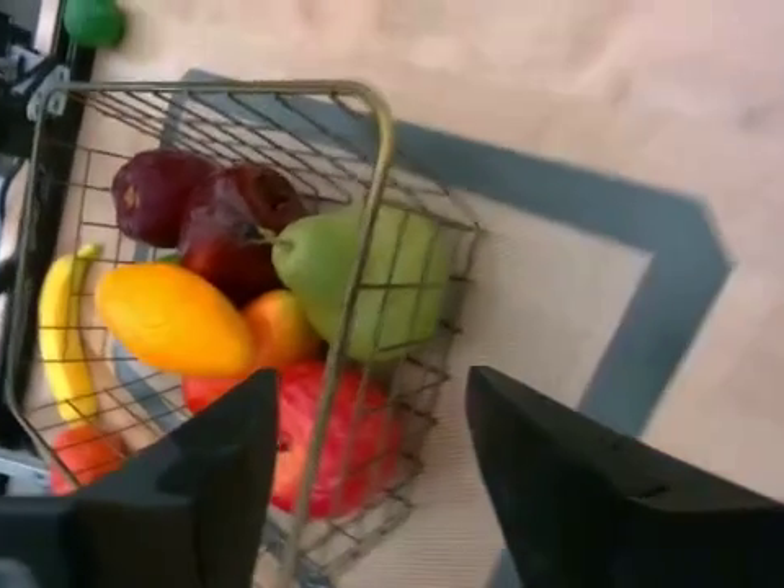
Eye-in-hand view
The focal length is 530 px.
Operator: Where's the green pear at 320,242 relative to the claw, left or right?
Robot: left
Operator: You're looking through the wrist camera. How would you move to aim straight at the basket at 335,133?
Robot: 0.1 inches left and 1.4 inches up, roughly.
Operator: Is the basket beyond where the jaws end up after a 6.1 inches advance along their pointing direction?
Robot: yes
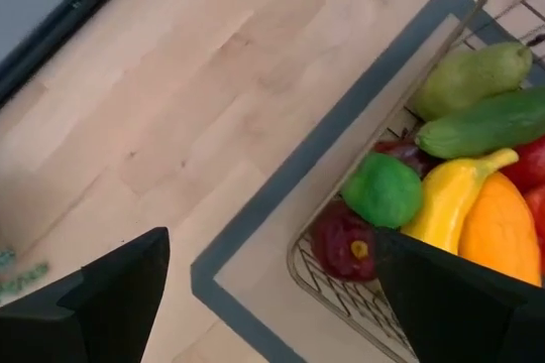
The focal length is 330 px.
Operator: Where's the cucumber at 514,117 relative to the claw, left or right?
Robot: right
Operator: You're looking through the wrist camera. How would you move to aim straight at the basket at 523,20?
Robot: 11.4 inches right and 4.0 inches up, roughly.
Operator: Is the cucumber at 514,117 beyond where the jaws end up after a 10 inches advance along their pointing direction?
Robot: no
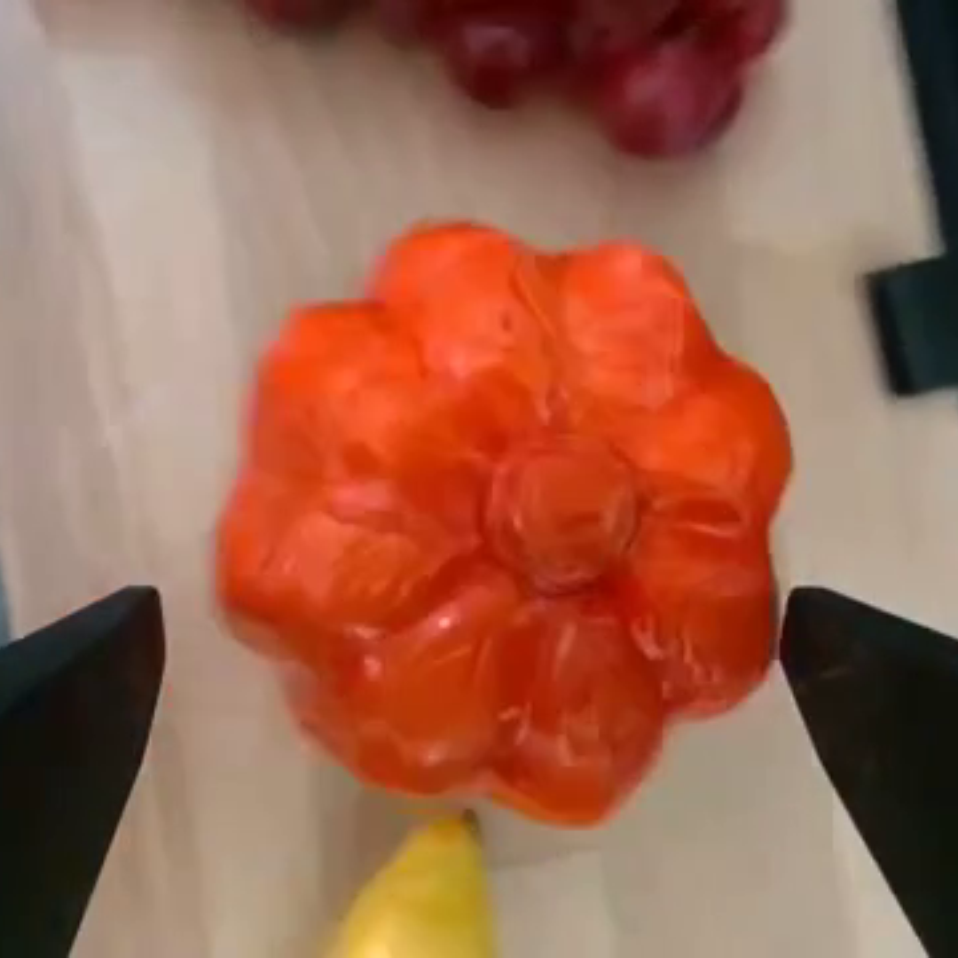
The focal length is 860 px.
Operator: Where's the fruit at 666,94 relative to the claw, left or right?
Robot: right
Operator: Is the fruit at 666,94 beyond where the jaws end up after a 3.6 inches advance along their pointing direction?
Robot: no
